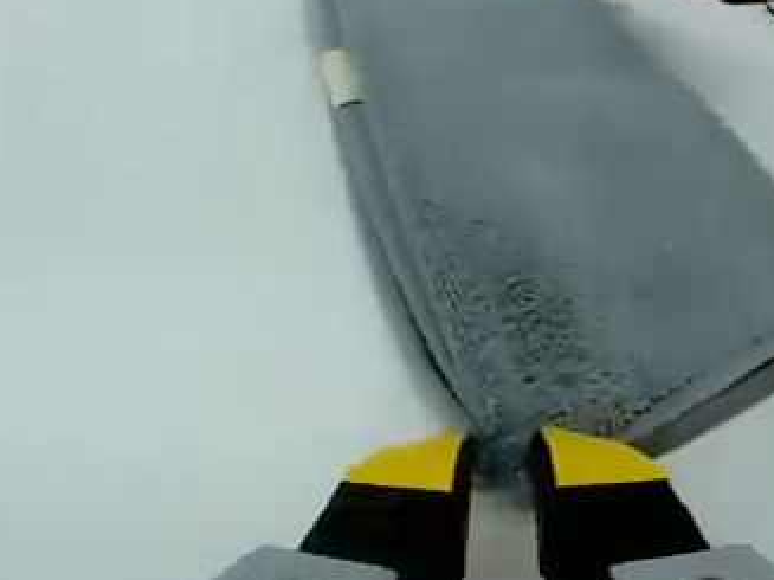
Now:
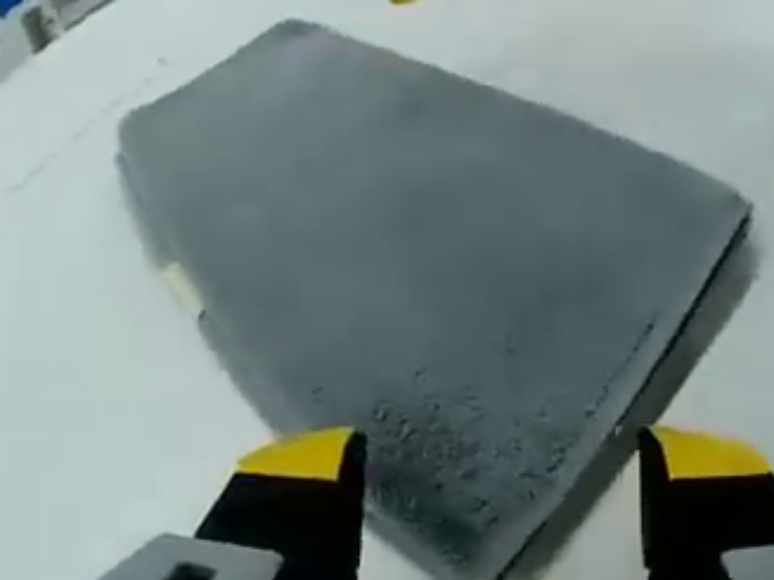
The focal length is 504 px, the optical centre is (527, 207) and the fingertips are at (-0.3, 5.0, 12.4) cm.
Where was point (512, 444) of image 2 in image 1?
[618, 371]
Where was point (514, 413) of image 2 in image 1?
[629, 346]
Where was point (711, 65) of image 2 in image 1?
out of view
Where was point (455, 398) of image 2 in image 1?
[592, 304]
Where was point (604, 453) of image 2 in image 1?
[680, 421]
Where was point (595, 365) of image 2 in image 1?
[707, 342]
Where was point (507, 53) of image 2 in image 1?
[709, 75]
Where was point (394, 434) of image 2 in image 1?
[516, 304]
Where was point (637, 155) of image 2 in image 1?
out of view
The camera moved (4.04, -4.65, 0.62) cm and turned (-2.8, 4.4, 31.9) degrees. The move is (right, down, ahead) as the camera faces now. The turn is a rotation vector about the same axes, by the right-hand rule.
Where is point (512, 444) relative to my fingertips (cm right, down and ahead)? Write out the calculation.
In image 1: (618, 371)
Lens distortion: too large to triangulate
Depth ~ 13.3 cm
Right of the camera ~ -0.4 cm
Down from the camera ~ 6.8 cm
From the fingertips = (right, down, depth) - fingertips = (-0.4, 6.8, 13.3) - (-0.3, 5.0, 12.4) = (-0.1, 1.8, 0.9) cm
Between the fingers? maybe
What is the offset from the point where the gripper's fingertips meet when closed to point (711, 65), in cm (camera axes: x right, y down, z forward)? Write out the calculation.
In image 1: out of view, so can't triangulate
Depth ~ 29.9 cm
Right of the camera ~ 11.8 cm
Down from the camera ~ -9.2 cm
From the fingertips = (right, down, depth) - fingertips = (11.8, -9.2, 29.9) - (-0.3, 5.0, 12.4) = (12.1, -14.2, 17.5) cm
Between the fingers? no
